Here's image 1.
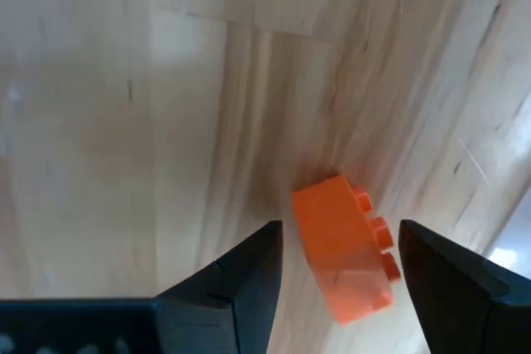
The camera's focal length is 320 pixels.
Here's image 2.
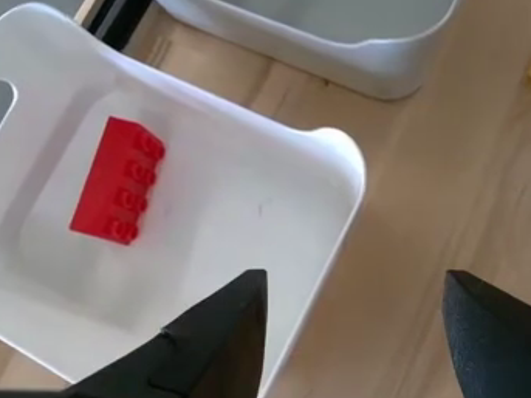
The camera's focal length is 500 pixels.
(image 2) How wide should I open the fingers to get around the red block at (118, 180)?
3.3 cm
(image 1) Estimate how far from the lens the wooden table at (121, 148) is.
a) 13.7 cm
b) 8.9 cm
b
